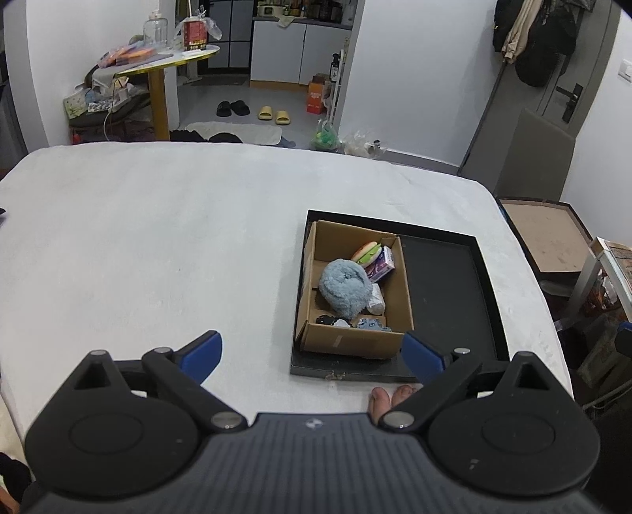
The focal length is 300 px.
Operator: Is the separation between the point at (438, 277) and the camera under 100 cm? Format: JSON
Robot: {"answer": true}
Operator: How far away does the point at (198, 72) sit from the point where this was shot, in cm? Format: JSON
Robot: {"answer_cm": 264.3}
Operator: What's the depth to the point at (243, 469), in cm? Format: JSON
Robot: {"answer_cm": 4.4}
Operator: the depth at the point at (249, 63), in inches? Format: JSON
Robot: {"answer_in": 102.7}
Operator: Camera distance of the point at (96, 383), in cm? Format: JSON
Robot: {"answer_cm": 7.2}
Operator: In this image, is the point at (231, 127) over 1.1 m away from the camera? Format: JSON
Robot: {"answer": true}
